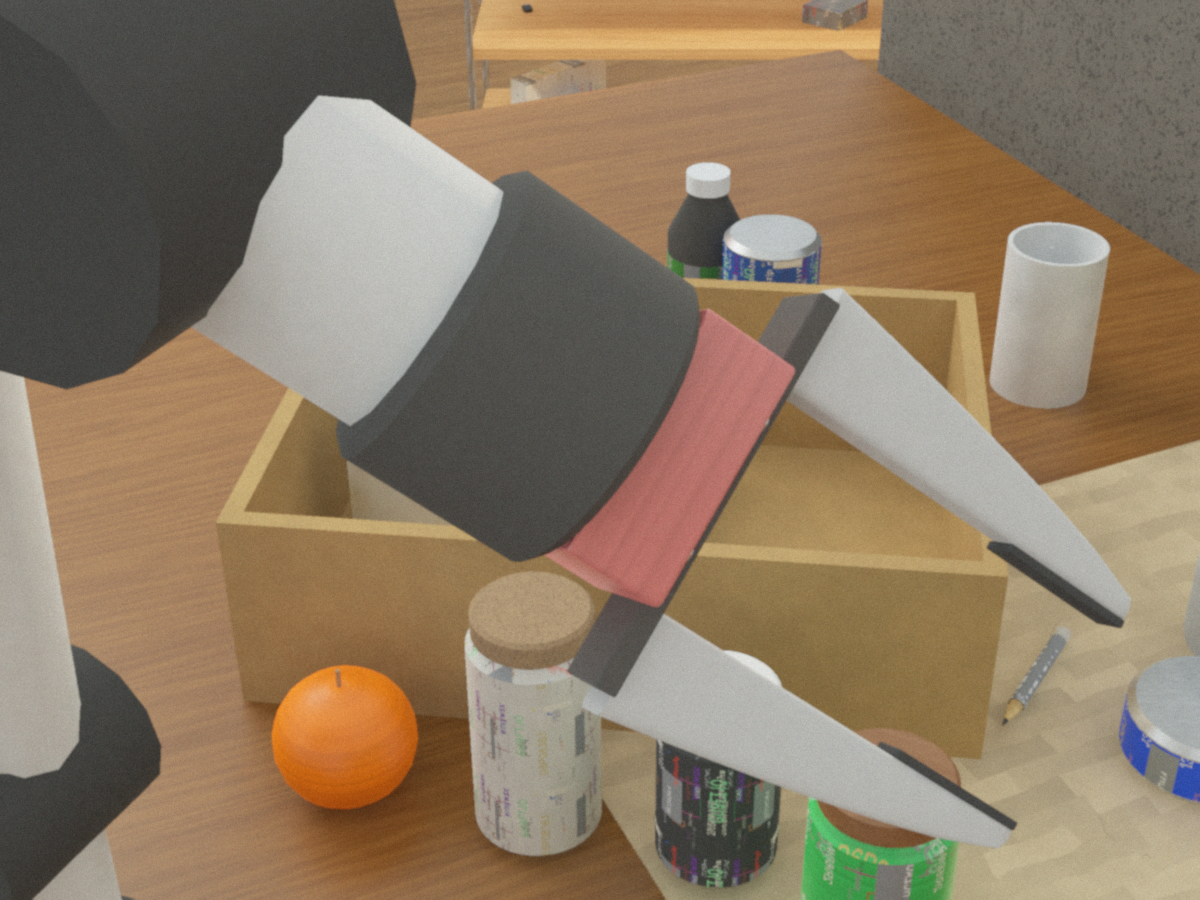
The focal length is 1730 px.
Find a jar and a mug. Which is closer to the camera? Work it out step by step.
Jar: at (532, 714), depth ≈ 79.6 cm
Mug: at (1048, 314), depth ≈ 116.7 cm
Comparison: 79.6 < 116.7
Answer: jar
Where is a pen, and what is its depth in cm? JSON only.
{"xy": [1037, 673], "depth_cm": 95.3}
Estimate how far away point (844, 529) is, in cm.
107.9
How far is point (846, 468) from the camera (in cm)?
113.7
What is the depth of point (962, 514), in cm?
42.2
